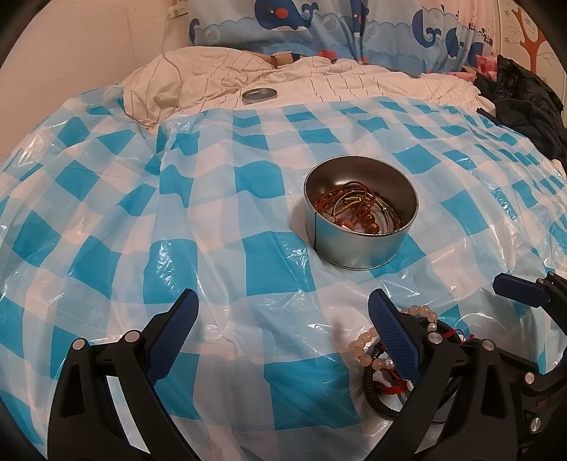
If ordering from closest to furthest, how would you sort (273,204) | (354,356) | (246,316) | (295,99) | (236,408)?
(236,408) < (354,356) < (246,316) < (273,204) < (295,99)

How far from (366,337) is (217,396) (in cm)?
10.6

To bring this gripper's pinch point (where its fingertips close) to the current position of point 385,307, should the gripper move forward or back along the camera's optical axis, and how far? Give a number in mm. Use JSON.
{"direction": "back", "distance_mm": 40}

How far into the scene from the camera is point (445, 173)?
213 mm

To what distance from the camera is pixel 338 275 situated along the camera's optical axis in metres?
0.169

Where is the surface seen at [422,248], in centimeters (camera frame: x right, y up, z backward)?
(12.9, -1.6, -17.1)

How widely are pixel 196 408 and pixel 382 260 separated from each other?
0.175 metres

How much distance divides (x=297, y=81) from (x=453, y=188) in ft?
1.968

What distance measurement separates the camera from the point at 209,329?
0.147 metres

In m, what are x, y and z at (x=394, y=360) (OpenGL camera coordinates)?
(0.049, -0.057, -0.074)

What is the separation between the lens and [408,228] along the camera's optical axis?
0.145 m

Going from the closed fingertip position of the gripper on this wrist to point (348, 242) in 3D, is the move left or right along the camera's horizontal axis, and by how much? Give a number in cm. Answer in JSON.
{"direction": "right", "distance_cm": 4.8}

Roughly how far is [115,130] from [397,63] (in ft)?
3.396

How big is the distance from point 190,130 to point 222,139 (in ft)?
0.237

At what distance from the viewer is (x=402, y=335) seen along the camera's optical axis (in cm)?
7.0

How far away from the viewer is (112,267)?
0.175m

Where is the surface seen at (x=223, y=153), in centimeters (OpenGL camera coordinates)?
(-7.5, 10.0, -26.3)

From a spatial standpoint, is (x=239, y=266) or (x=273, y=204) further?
(x=273, y=204)

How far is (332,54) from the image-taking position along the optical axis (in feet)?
2.293

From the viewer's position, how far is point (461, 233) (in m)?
0.162

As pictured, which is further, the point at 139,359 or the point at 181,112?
the point at 181,112

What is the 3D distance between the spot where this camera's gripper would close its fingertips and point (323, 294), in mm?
45

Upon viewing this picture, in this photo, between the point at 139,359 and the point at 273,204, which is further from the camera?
the point at 273,204

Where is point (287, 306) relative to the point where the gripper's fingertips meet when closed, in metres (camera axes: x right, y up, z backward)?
(0.005, -0.020, -0.022)

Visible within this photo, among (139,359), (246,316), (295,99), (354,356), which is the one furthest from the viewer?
(295,99)

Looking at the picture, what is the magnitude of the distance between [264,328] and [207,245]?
8.9 centimetres

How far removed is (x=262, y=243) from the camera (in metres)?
0.182
